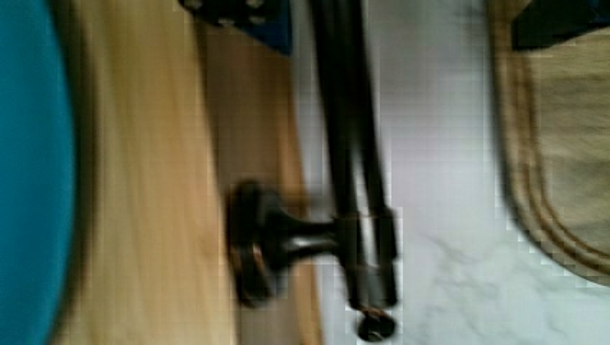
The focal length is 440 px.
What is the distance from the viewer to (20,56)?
0.135 metres

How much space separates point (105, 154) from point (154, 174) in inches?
0.71

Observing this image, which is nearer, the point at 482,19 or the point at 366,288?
the point at 366,288

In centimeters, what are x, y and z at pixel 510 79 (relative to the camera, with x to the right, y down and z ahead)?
(10.0, -4.5, 22.6)

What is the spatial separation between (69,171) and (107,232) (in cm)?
2.7

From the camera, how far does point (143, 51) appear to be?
14.0cm

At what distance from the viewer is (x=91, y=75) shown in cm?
14.3

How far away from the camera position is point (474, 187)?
0.800ft

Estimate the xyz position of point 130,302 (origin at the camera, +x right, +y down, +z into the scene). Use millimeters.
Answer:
(-59, 44, 144)

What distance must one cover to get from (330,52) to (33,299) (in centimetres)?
12.7

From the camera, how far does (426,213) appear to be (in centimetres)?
25.0

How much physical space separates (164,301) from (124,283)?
1.5cm

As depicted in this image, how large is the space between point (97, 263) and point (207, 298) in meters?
0.039

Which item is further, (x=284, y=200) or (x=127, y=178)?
(x=284, y=200)

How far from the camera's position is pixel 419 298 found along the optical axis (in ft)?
0.827

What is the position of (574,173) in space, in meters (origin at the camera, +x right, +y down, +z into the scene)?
(0.130, 0.003, 0.220)

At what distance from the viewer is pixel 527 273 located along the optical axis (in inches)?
9.44

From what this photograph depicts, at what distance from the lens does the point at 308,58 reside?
10.16 inches

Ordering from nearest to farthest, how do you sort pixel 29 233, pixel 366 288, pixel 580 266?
pixel 29 233
pixel 366 288
pixel 580 266

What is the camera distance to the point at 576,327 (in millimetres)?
236

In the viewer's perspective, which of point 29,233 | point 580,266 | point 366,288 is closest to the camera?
point 29,233

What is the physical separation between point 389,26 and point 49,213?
0.636ft
